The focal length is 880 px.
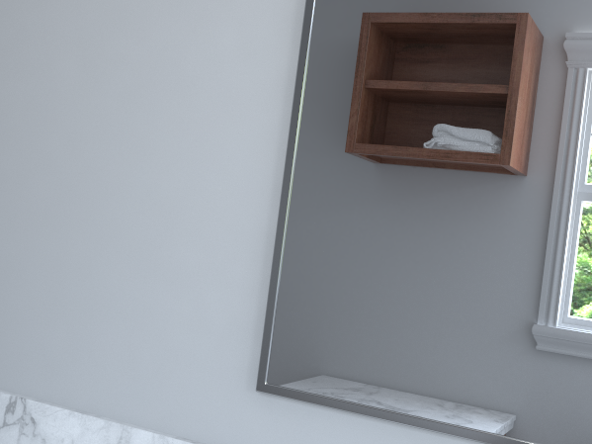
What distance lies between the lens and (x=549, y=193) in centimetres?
128

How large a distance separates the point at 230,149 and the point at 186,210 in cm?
14

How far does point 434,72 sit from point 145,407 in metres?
0.77

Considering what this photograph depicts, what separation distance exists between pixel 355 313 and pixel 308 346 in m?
0.10

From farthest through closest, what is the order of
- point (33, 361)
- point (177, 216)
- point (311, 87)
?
point (33, 361) → point (177, 216) → point (311, 87)

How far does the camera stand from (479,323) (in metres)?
1.31

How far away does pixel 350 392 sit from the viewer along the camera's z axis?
1.38 metres

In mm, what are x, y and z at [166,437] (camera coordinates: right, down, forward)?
(-225, 375, 1520)

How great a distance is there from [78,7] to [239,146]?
0.47 m

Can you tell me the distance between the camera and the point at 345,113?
142 centimetres

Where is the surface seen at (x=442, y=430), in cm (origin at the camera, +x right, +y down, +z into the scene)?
(22, 31, 132)

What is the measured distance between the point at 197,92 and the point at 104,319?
17.9 inches

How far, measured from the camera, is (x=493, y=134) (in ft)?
4.32

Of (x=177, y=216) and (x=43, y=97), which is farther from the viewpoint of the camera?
(x=43, y=97)

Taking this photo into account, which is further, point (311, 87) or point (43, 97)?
point (43, 97)

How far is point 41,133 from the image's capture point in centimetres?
170

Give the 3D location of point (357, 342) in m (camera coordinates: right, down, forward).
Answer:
(0.10, 0.19, 1.38)

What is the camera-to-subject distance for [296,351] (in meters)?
1.42

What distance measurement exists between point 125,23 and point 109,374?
0.66 m

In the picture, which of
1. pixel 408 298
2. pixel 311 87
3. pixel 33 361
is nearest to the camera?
pixel 408 298

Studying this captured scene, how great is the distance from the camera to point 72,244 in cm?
165

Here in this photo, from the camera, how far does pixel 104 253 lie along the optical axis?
162 cm

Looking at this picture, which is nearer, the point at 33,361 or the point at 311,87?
the point at 311,87
